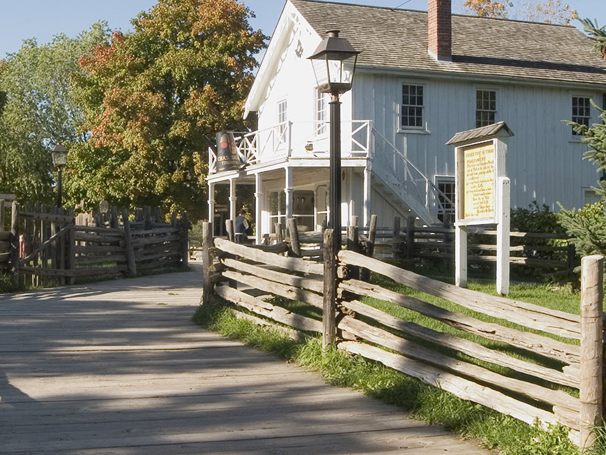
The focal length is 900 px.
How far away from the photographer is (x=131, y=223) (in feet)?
78.6

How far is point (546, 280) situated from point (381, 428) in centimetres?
1186

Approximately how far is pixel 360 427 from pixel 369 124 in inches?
682

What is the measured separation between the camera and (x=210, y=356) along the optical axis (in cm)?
951

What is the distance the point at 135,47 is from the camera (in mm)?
38364

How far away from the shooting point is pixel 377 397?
7474 millimetres

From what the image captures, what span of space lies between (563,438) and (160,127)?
3315 centimetres

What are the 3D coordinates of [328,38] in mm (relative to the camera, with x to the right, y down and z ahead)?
(296, -2193, 10498)

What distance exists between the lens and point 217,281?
41.2 feet

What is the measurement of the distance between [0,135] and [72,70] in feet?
18.0

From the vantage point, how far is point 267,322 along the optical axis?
1068cm

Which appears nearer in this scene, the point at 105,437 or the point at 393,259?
the point at 105,437

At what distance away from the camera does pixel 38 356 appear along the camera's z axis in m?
9.37

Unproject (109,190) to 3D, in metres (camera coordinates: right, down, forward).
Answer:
(-8.52, -1.62, 39.17)

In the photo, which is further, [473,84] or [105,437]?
[473,84]

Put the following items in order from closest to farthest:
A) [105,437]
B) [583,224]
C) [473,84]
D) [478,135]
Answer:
[105,437] < [583,224] < [478,135] < [473,84]

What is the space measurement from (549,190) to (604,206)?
16761 mm

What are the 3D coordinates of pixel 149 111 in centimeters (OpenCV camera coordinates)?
(-637, -483, 3701)

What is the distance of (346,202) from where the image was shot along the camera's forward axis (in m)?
25.2

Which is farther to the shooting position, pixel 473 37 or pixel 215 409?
pixel 473 37

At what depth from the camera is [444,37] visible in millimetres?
25473

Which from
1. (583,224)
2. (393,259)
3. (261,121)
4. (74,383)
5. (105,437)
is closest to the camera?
(105,437)

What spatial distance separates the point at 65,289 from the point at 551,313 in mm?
12769
